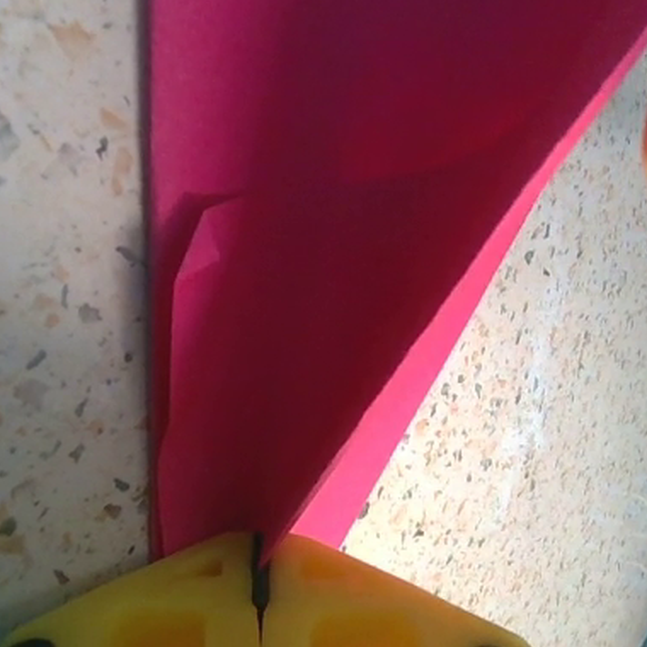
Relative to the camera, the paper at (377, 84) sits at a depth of 3 in.
